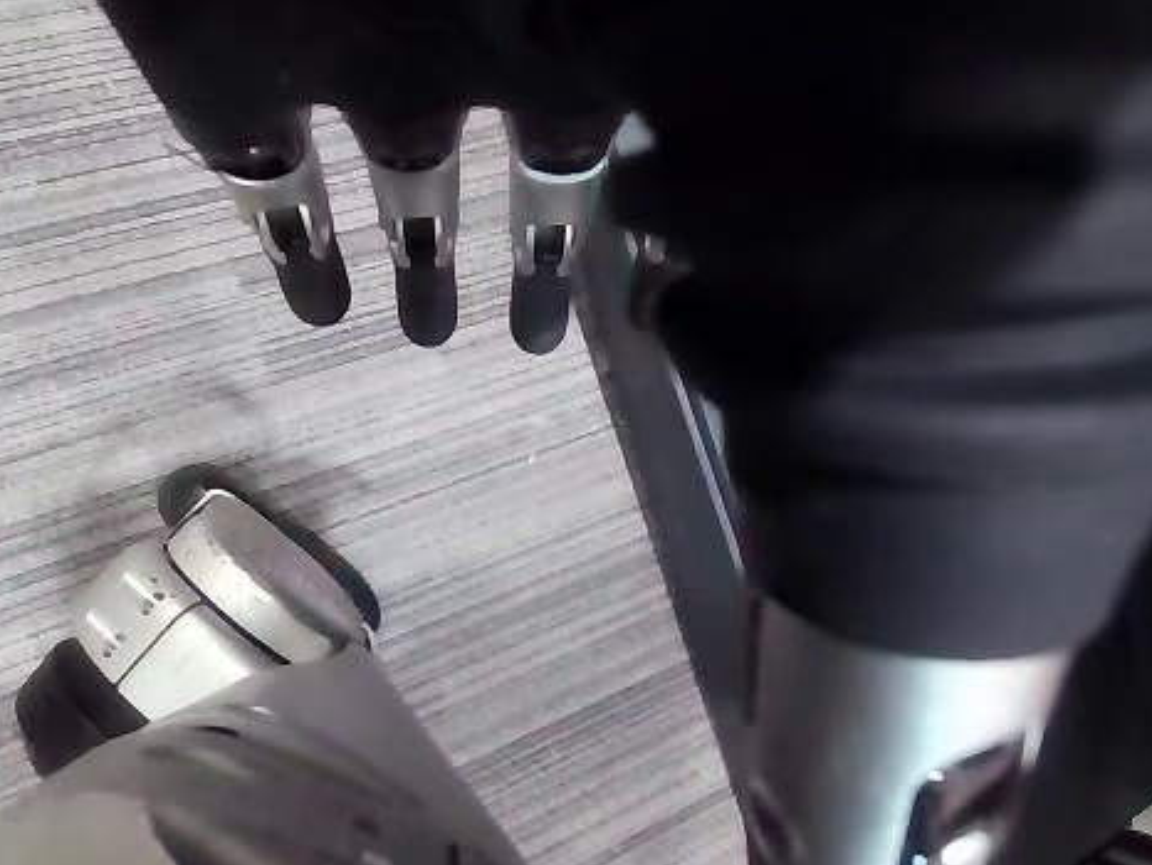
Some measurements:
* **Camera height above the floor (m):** 0.59
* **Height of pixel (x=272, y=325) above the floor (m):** 0.00
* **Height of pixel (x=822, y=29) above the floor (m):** 0.54
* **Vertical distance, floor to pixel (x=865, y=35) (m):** 0.55
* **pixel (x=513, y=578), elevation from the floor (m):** 0.00
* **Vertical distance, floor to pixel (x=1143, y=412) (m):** 0.54
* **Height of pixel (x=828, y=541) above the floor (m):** 0.52
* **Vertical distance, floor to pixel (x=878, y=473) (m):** 0.53
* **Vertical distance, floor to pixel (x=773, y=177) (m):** 0.54
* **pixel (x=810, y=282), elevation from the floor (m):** 0.54
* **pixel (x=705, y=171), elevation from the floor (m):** 0.53
